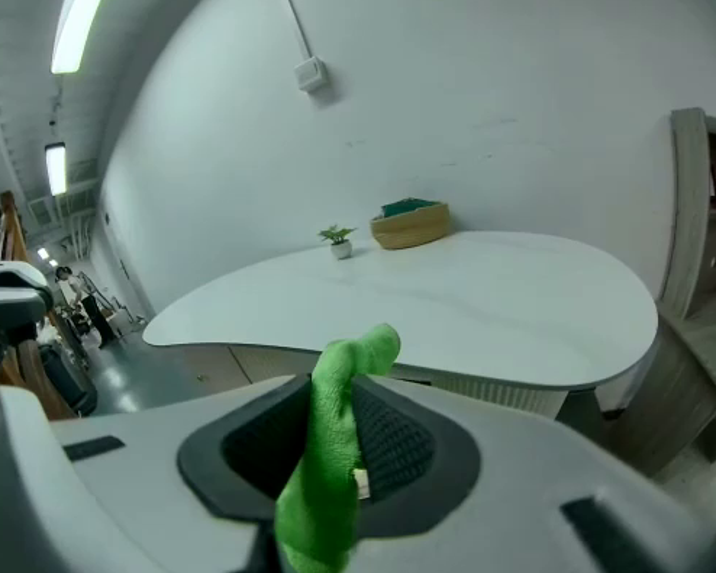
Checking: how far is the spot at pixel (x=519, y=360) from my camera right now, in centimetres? 18.7
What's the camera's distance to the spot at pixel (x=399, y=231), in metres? 0.547
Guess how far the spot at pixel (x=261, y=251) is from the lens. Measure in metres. 0.963
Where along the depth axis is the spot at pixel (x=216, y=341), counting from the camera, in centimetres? 35.6
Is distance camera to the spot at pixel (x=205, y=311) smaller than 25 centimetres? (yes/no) no
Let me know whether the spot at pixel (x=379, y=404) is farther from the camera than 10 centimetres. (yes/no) no
